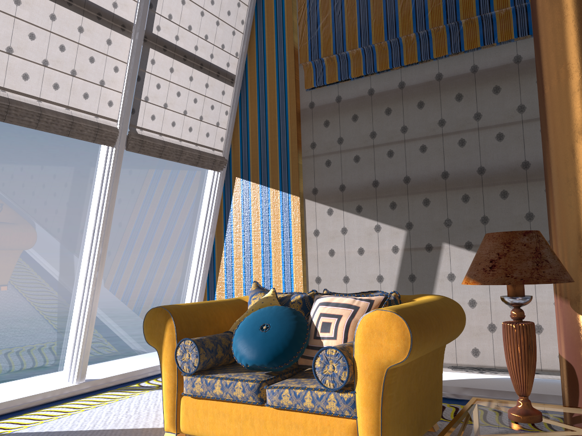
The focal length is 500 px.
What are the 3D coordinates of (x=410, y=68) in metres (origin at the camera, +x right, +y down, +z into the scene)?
(1.01, -1.44, 4.70)

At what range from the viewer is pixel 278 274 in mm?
5260

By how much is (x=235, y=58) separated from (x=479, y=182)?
296cm

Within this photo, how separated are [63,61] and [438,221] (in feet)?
11.0

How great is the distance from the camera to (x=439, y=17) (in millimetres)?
4429

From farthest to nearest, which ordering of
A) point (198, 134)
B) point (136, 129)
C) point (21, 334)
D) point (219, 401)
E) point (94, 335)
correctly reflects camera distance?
point (94, 335) > point (21, 334) > point (198, 134) > point (136, 129) > point (219, 401)

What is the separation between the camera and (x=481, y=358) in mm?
4228

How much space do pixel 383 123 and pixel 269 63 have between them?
155cm

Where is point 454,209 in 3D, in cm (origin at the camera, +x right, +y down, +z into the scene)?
(134, -12, 441)

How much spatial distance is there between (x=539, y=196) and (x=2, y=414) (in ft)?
15.0

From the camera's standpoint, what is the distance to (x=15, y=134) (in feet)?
81.2

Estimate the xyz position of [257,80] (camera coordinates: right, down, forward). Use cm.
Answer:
(-49, -158, 556)

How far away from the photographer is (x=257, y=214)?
5.44 metres

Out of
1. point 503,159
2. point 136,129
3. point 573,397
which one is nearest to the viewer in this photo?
point 573,397

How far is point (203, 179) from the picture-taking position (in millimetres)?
31245

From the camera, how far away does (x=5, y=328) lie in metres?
23.8

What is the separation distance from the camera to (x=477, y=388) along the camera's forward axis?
12.5 feet

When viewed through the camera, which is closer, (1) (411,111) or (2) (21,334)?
(1) (411,111)

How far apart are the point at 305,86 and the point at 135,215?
988 inches

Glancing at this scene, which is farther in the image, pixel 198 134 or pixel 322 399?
pixel 198 134

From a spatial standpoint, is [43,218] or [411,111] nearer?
[411,111]

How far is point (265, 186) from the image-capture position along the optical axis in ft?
17.8

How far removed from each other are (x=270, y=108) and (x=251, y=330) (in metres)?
3.12
